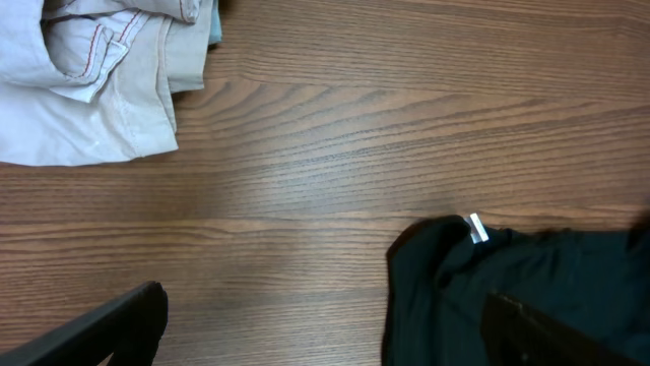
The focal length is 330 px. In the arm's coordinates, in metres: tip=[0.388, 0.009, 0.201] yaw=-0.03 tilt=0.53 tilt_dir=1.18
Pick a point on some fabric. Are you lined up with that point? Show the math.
Fabric: pixel (574, 272)
Going straight down, the gripper lands at: (277, 228)
Error right in the picture ≈ 0.324 m
Error up in the picture ≈ -0.050 m
Picture right, in the arm's axes = (cos(yaw), sin(yaw)) = (cos(-0.03), sin(-0.03)) = (1.000, -0.030)
Picture up, in the arm's axes = (-sin(yaw), cos(yaw)) = (0.030, 1.000)
Move = error right · picture right + error up · picture up = 0.324 · (1.000, -0.030) + (-0.050) · (0.030, 1.000) = (0.323, -0.060) m
Target = tip + move = (0.388, 0.009) + (0.323, -0.060) = (0.711, -0.051) m
Distance to move = √(0.323² + (-0.060)²) = 0.329 m
Lined up (within 0.02 m)? 0.329 ≥ 0.02, so no
